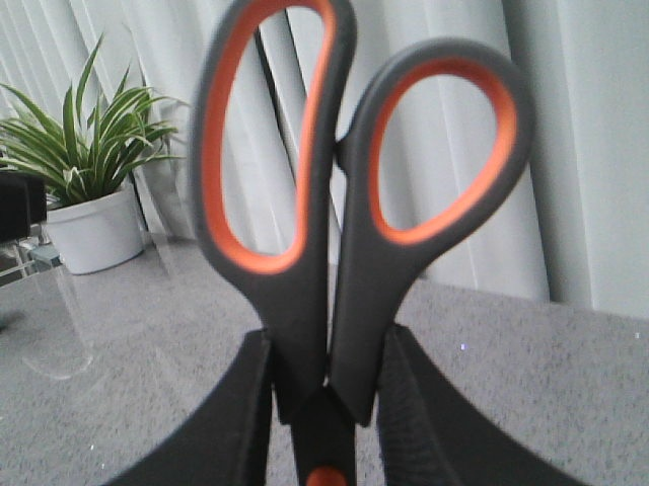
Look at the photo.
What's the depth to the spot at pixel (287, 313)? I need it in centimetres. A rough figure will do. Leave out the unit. 10
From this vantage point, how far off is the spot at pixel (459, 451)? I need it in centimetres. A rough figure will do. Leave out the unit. 7
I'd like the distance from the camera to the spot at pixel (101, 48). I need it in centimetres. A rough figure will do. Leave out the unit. 96
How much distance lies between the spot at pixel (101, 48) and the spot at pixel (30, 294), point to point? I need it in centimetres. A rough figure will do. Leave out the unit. 48
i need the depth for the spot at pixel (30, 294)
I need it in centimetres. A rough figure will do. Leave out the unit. 89
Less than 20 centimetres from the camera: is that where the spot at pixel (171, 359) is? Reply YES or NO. NO
